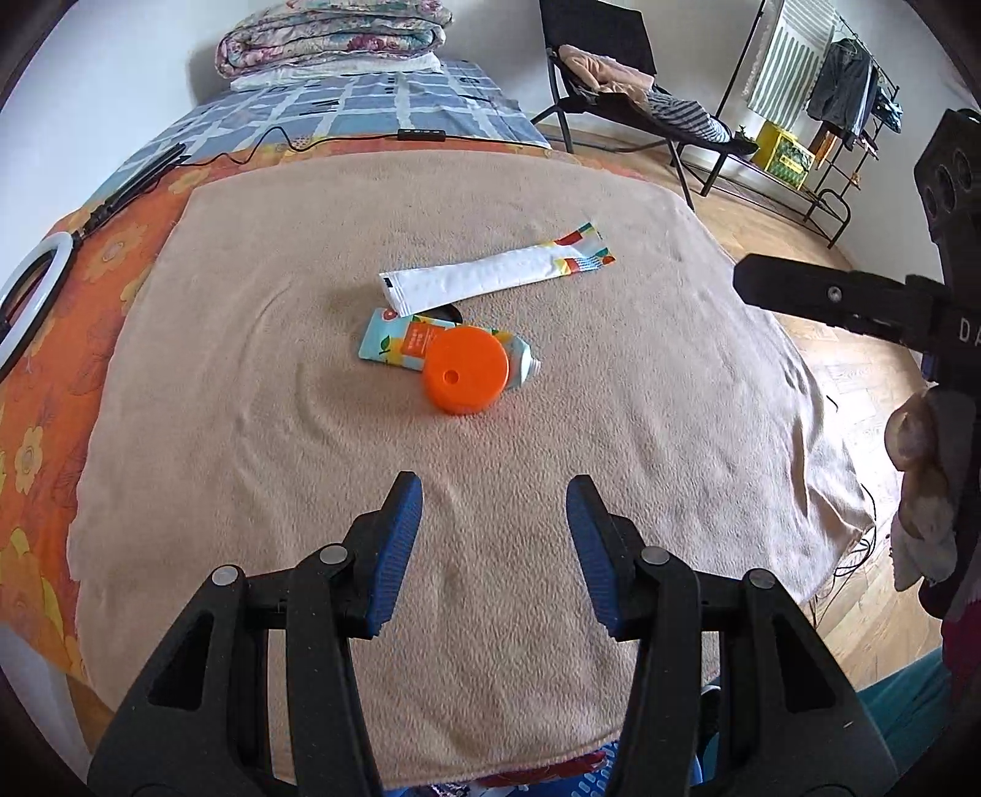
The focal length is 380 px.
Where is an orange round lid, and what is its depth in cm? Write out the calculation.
Location: (465, 369)
Edge pixels: (465, 326), (465, 414)
Span in pixels = 414 − 326 = 88 px
Actual span ≈ 4.6 cm
Depth = focal length × actual span ÷ span in pixels = 380 × 4.6 ÷ 88 = 19.9 cm
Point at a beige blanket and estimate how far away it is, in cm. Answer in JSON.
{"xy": [243, 435], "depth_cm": 17.2}
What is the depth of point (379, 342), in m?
0.213
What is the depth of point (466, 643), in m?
0.144
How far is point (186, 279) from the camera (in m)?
0.221
